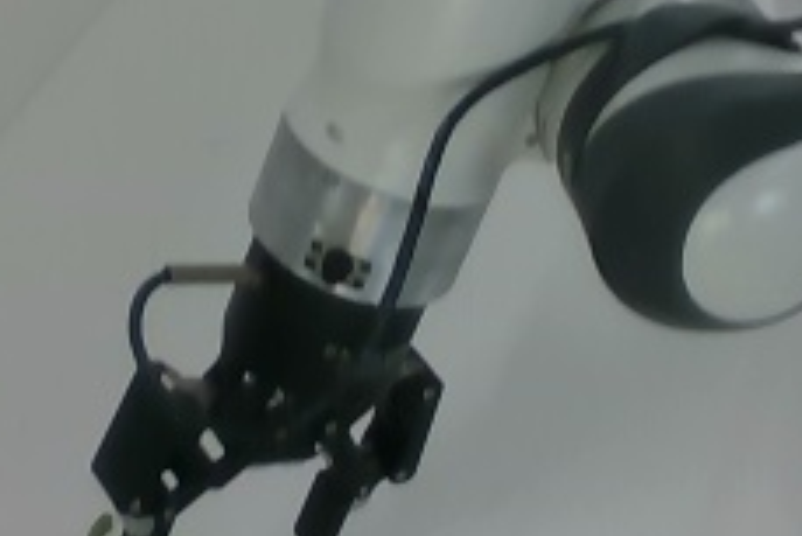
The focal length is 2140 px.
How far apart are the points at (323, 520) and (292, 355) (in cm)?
13.6
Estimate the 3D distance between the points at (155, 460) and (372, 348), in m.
0.10
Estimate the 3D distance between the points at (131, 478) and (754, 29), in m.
0.30
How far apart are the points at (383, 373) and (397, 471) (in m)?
0.10
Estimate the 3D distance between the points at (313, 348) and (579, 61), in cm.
15.2
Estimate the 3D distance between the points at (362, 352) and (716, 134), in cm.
18.3
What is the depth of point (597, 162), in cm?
74.2
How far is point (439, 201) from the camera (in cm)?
78.4
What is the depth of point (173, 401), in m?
0.83
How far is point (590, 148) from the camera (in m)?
0.75
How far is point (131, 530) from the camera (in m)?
0.88
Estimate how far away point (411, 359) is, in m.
0.91
